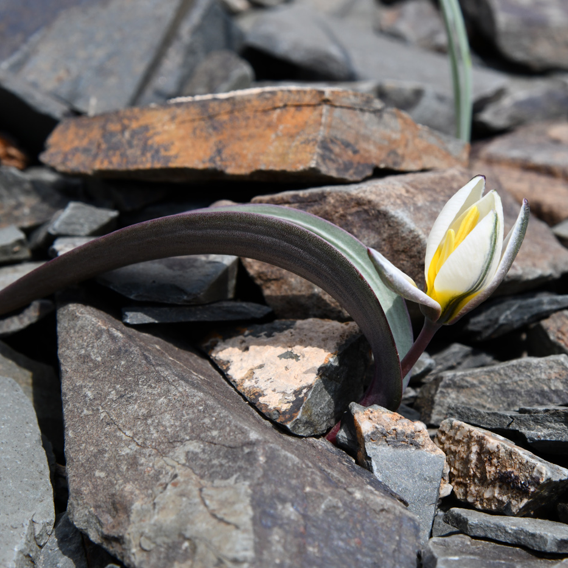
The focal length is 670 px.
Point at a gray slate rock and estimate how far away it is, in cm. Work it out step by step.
Pixel: (206, 462)
Endpoints: (63, 391), (411, 567)
Size in the image = √((411 − 63)² + (567 − 391)²) = 390 px
Actual size ≈ 8.4 cm
Depth = focal length × actual size ÷ size in the image = 670 × 8.4 ÷ 390 = 14.4 cm
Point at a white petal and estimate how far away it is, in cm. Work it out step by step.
Pixel: (452, 215)
Endpoints: (424, 274), (480, 176)
Size in the image = √((480 − 424)² + (274 − 176)²) = 113 px
Actual size ≈ 2.6 cm
Depth = focal length × actual size ÷ size in the image = 670 × 2.6 ÷ 113 = 15.4 cm
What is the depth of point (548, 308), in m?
0.205
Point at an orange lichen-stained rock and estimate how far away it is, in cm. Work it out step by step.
Pixel: (252, 138)
Endpoints: (47, 142), (467, 145)
Size in the image = √((467 − 47)² + (145 − 142)²) = 420 px
Actual size ≈ 13.4 cm
Depth = focal length × actual size ÷ size in the image = 670 × 13.4 ÷ 420 = 21.4 cm
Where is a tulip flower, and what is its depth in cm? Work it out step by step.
Pixel: (458, 261)
Endpoints: (402, 370), (499, 198)
Size in the image = √((499 − 402)² + (370 − 198)²) = 197 px
Actual size ≈ 4.3 cm
Depth = focal length × actual size ÷ size in the image = 670 × 4.3 ÷ 197 = 14.6 cm
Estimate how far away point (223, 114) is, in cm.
21.6
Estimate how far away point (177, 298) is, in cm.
18.5
